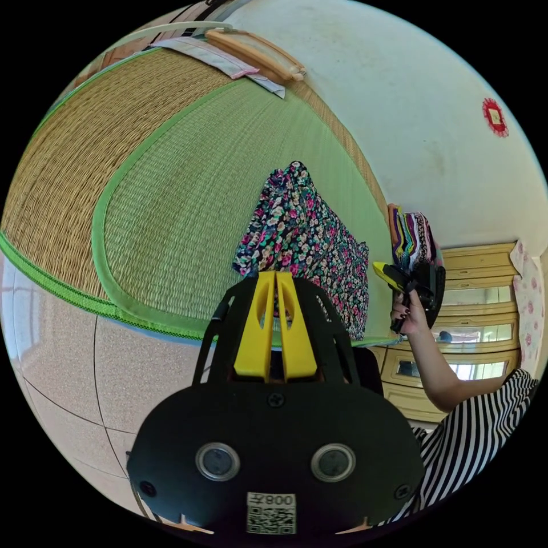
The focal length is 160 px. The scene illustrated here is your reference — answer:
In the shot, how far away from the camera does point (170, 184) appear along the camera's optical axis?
0.134 meters

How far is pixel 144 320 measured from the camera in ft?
0.384

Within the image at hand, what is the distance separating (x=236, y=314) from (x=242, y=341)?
0.057 feet

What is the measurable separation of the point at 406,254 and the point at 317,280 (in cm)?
92.0

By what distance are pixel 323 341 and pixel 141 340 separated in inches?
28.81

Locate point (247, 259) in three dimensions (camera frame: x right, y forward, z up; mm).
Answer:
(-33, 176, 22)

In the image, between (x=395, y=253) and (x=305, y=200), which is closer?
(x=305, y=200)

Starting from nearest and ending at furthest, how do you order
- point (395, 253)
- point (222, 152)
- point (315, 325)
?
point (315, 325) → point (222, 152) → point (395, 253)

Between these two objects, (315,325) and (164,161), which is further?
(164,161)

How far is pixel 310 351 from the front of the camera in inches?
2.72

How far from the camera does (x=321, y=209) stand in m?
0.261

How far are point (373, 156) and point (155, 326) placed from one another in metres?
1.082

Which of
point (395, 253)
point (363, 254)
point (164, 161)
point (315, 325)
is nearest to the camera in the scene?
point (315, 325)

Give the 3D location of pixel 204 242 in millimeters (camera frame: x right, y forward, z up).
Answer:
(-79, 163, 39)

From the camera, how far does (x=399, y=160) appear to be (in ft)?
1.893

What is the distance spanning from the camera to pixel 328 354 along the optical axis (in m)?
0.067

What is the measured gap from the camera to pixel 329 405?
0.144 feet

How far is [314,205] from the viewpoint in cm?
24.7

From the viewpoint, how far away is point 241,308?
89mm

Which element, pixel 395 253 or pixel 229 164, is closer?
pixel 229 164

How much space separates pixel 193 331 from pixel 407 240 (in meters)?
1.129

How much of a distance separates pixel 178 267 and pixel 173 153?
139 mm

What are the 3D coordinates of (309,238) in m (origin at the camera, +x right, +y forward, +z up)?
(0.048, 0.238, 0.062)
